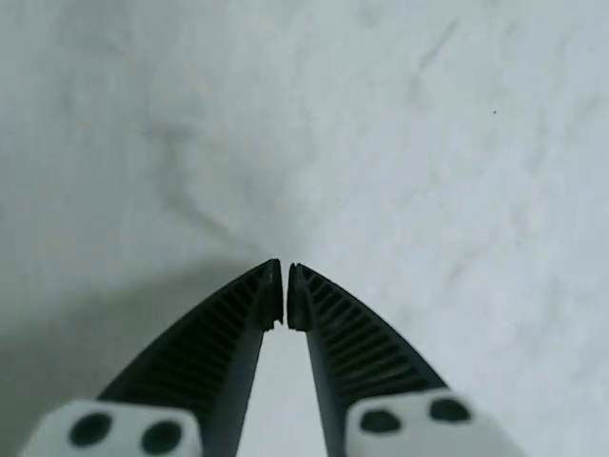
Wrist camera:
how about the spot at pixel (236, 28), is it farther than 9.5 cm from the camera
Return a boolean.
true
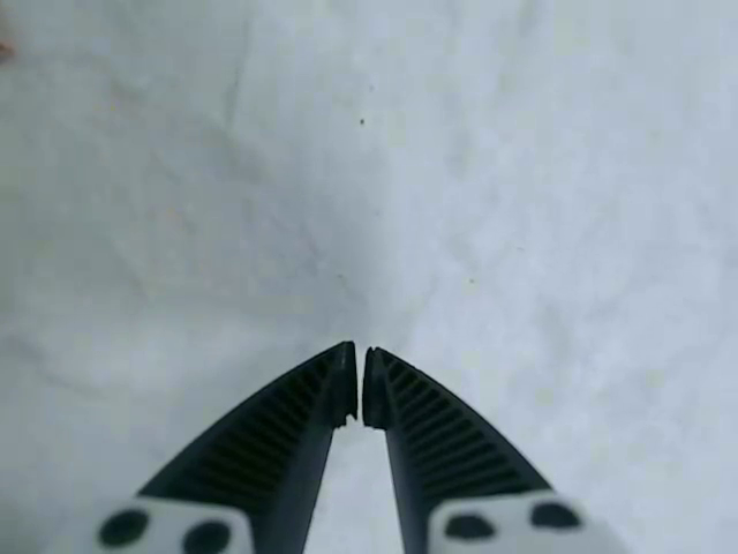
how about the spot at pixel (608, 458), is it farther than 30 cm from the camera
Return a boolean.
false
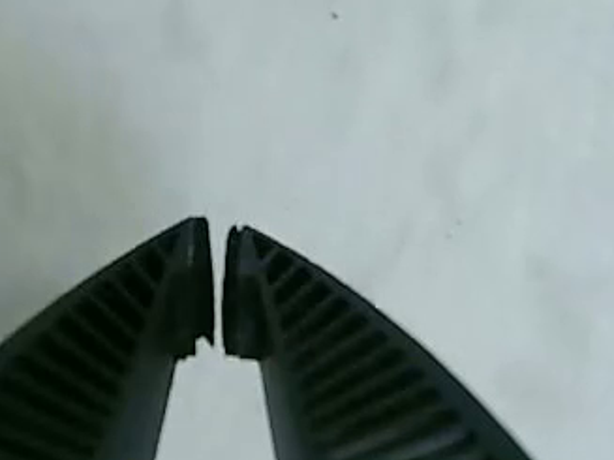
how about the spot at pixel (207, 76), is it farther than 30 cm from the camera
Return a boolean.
false
